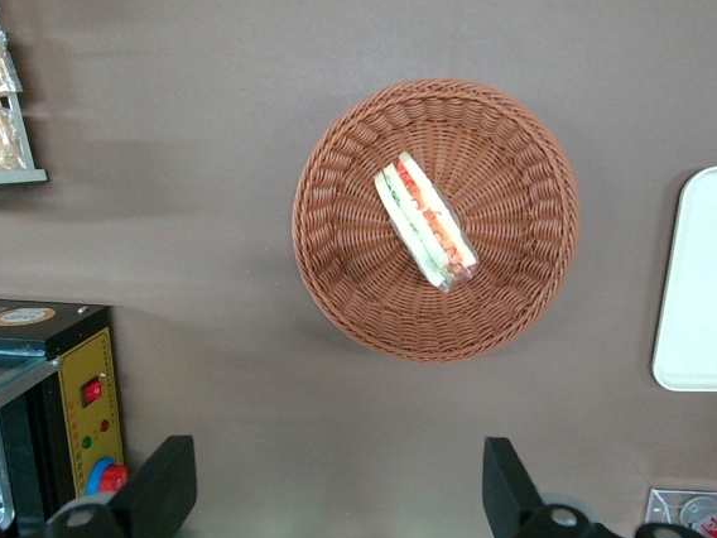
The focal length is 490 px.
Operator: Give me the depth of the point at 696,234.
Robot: 21 inches
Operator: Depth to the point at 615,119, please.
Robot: 20 inches
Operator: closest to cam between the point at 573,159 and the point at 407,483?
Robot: the point at 573,159
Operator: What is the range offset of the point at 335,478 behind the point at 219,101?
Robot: 4 inches
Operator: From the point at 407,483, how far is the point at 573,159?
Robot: 18 inches
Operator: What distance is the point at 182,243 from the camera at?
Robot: 23 inches
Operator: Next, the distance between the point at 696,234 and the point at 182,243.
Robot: 23 inches
